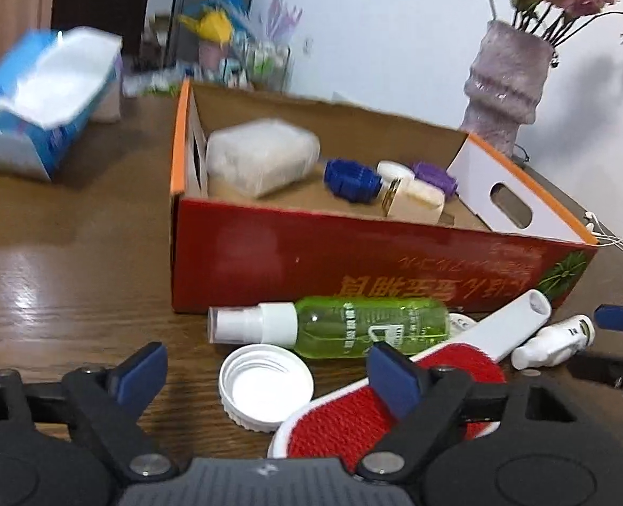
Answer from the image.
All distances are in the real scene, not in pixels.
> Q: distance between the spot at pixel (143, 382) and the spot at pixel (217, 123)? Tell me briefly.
Estimated: 11.8in.
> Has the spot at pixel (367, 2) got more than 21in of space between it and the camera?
yes
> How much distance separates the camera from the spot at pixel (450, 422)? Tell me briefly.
Its depth is about 3.0in.
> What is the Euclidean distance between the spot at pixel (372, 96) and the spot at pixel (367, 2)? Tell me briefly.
Just about 15.5in.
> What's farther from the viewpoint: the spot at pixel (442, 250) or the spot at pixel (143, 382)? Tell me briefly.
The spot at pixel (442, 250), I'd say.
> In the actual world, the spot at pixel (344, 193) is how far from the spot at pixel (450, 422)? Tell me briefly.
Close to 11.3in.
